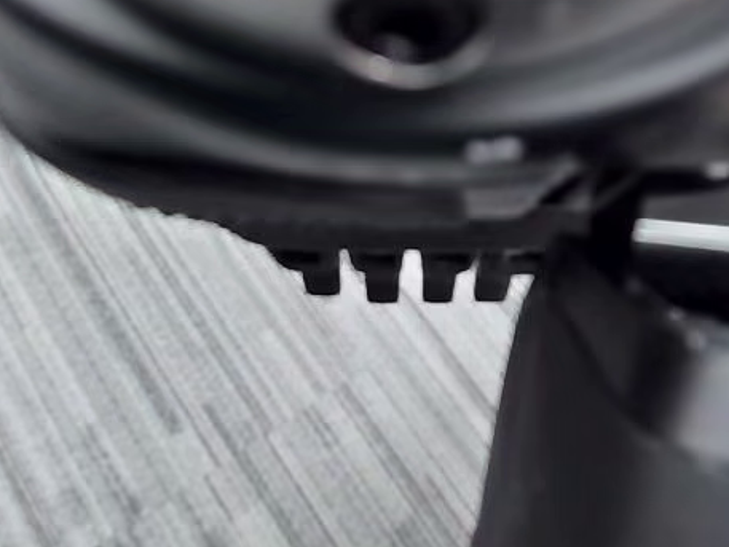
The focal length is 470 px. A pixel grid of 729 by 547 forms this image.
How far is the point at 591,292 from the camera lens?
0.054 metres

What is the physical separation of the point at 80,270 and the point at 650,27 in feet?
1.972

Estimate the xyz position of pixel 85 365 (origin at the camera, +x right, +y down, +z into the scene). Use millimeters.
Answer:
(-279, 96, 502)

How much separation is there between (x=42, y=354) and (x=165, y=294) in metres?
0.125

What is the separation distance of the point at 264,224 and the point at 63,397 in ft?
1.695

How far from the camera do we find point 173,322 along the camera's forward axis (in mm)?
534

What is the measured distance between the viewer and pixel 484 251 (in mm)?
80

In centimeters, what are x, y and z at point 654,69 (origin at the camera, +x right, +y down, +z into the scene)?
(2.6, -1.8, 4.2)

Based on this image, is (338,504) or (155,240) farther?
(155,240)

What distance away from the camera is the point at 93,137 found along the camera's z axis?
5.0cm

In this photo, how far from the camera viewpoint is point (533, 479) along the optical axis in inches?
2.31

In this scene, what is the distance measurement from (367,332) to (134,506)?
288 millimetres

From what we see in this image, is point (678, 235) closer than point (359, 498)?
Yes

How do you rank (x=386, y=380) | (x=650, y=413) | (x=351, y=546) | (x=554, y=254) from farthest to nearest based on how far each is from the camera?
(x=386, y=380) → (x=351, y=546) → (x=554, y=254) → (x=650, y=413)

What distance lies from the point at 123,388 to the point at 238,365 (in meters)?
0.110

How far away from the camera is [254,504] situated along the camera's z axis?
459 millimetres

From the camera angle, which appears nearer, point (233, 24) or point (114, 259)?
point (233, 24)

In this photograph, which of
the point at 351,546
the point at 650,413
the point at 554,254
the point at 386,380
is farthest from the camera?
the point at 386,380

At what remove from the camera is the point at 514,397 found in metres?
0.067

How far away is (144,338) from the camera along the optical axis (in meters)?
0.521

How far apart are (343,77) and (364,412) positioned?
504 mm

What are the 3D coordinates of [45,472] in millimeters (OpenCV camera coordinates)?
(-292, 185, 452)

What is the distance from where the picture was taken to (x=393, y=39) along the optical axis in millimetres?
46
